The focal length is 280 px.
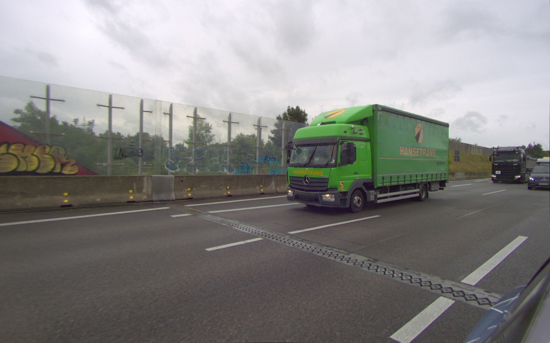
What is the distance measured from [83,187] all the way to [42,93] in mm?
3482

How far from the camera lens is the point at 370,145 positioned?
10.1 meters

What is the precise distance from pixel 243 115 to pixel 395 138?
7.92 m

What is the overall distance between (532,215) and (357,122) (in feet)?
20.1

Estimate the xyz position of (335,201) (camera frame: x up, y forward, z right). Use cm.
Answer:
(-103, 906, 204)

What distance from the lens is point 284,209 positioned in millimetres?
10344

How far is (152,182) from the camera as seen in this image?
11.4 m

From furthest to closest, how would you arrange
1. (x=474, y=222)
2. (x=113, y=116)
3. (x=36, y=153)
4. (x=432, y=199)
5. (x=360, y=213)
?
(x=432, y=199)
(x=113, y=116)
(x=36, y=153)
(x=360, y=213)
(x=474, y=222)

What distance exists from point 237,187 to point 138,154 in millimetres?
4635

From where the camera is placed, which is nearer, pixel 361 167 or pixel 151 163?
pixel 361 167

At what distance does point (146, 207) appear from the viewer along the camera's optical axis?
34.2 ft

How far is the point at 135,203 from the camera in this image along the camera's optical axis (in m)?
10.9

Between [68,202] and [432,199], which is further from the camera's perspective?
[432,199]

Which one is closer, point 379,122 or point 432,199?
point 379,122

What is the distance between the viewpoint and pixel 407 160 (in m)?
11.5

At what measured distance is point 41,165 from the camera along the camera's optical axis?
33.1 feet

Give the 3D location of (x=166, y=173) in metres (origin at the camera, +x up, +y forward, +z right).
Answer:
(-0.27, 14.04, -5.15)

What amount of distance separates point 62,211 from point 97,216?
6.37ft

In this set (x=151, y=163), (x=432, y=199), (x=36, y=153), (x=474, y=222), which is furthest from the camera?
(x=432, y=199)

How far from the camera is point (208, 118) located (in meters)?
14.2

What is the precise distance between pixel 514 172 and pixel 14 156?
38286mm

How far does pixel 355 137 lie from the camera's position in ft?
31.9

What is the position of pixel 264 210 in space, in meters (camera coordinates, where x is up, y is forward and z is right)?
(-1.41, 9.77, -0.24)
